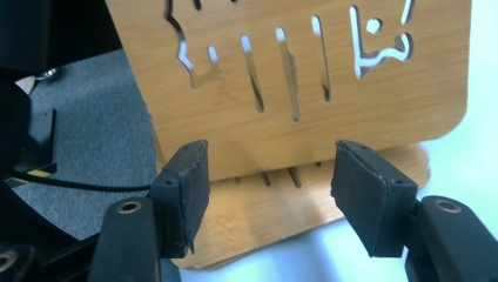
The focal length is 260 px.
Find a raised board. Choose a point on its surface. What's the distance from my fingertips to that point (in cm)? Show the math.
Where the fingertips would meet: pixel (269, 156), depth ≈ 11.2 cm
Raised board: pixel (305, 65), depth ≈ 8.9 cm
Forward = object depth - fingertip depth = 8.9 - 11.2 = -2.3 cm
Right of the fingertips ≈ 1.1 cm
Down from the fingertips ≈ -3.3 cm
Total distance = √(forward² + right² + down²) = √((-2.3)² + 1.1² + (-3.3)²) = 4.2 cm
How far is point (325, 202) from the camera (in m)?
0.13
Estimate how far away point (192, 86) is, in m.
0.09
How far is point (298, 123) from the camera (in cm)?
9.6
